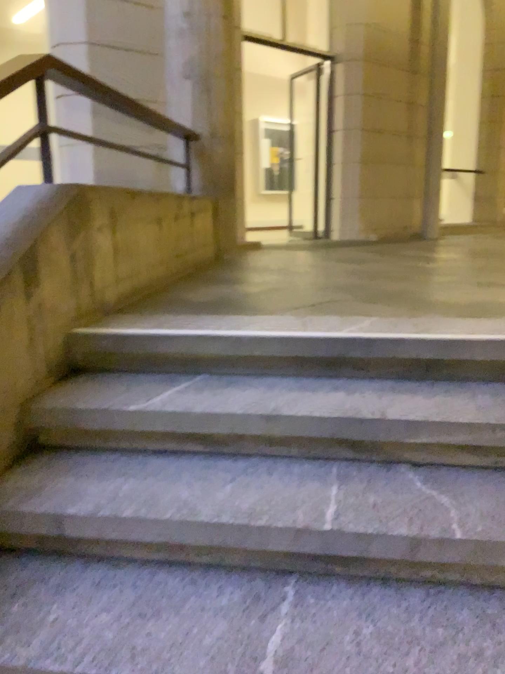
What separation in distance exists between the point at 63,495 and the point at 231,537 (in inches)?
18.2

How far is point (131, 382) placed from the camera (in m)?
1.90

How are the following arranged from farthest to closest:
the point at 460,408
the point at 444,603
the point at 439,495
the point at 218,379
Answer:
1. the point at 218,379
2. the point at 460,408
3. the point at 439,495
4. the point at 444,603

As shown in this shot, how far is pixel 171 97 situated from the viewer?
4254mm

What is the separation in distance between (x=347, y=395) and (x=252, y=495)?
470 millimetres

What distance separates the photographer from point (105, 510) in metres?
1.42

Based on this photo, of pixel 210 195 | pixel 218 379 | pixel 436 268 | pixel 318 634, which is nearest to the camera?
pixel 318 634

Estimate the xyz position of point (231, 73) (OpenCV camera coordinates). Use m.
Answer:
(-0.16, -1.99, 4.39)

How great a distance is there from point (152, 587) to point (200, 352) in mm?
811

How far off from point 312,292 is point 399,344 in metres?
0.94

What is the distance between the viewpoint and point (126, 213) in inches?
104

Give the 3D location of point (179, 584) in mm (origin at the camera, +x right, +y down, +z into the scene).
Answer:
(-173, 607, 1346)

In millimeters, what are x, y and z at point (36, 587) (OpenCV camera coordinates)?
(-513, 615, 1349)

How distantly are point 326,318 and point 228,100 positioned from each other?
294 cm

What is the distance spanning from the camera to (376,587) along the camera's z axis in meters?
1.33

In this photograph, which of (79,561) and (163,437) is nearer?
(79,561)

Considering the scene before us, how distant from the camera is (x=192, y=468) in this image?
161cm

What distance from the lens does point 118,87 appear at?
15.4 feet

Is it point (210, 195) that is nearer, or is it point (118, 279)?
point (118, 279)

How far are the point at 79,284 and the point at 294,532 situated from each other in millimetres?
1252

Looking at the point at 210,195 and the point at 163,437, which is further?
the point at 210,195

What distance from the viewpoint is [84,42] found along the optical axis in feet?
15.0

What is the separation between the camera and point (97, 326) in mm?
2127
